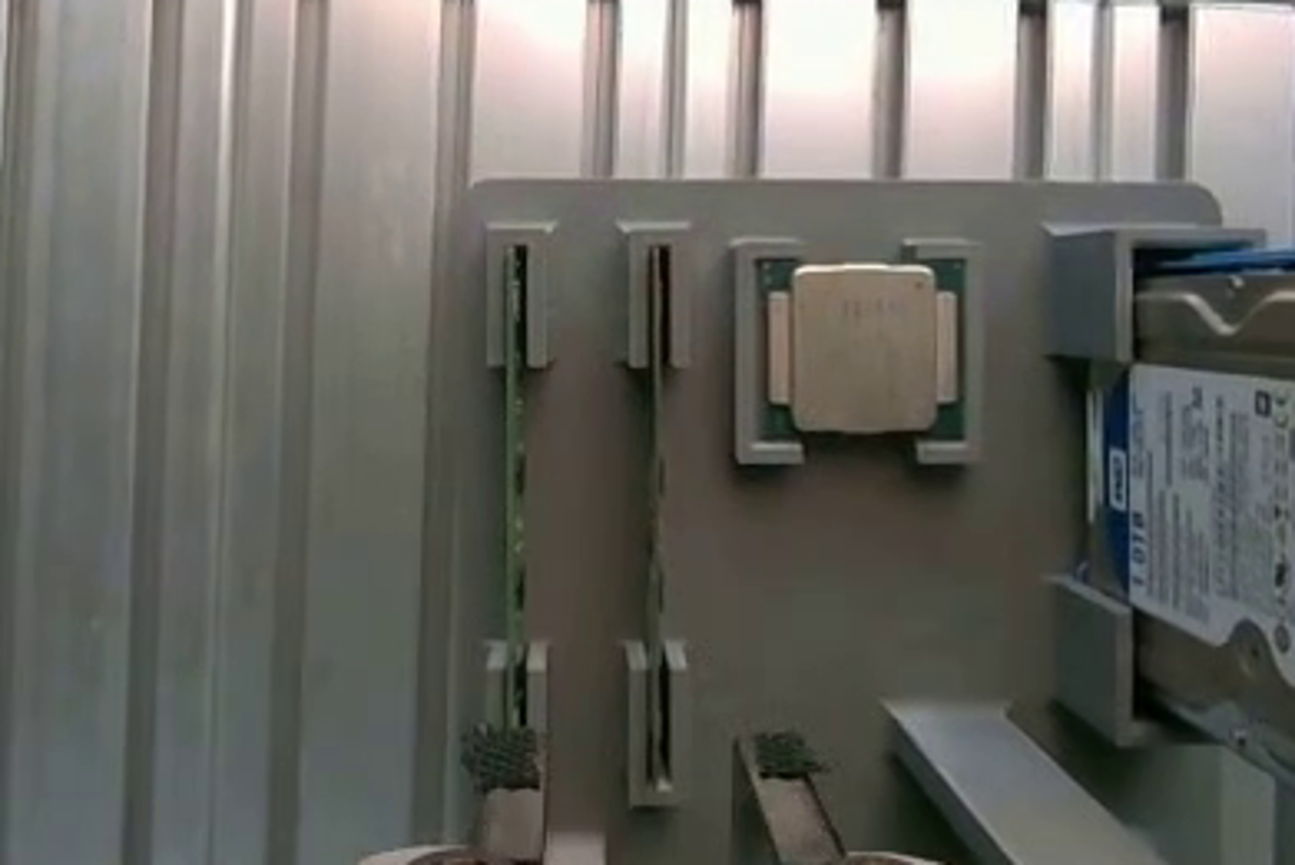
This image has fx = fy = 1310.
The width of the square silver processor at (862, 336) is 40 millimetres.
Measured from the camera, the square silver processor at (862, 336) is 337 millimetres away.
